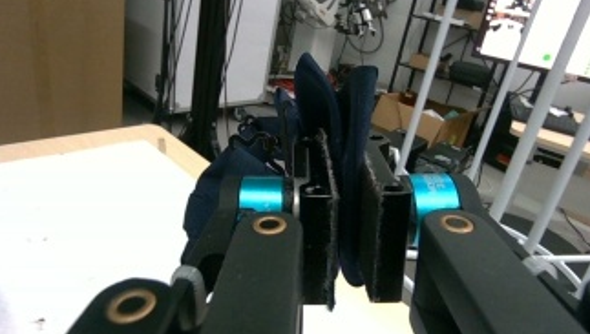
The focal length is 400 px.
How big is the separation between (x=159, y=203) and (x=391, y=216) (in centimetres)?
49.8

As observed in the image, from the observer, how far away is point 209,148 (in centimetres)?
159.0

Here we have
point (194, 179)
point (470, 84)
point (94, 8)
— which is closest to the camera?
point (194, 179)

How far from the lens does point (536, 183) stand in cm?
162.1

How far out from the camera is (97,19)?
177.0 cm

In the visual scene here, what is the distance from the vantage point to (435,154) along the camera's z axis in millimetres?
1769

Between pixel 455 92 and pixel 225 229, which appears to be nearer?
pixel 225 229

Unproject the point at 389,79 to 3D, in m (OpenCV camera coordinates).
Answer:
(0.823, -0.763, 3.407)

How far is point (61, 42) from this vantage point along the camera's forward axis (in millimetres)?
1710

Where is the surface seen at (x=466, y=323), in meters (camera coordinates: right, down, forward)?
(0.024, 0.022, 0.056)

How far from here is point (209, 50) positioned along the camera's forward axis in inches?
55.10

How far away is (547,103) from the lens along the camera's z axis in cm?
15.8

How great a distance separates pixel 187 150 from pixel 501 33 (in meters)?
1.297

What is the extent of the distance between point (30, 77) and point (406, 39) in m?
2.674

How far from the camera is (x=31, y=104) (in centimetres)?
173.8

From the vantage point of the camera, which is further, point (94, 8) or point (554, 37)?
point (94, 8)

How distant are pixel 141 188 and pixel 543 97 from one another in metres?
0.510

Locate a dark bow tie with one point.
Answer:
(338, 112)
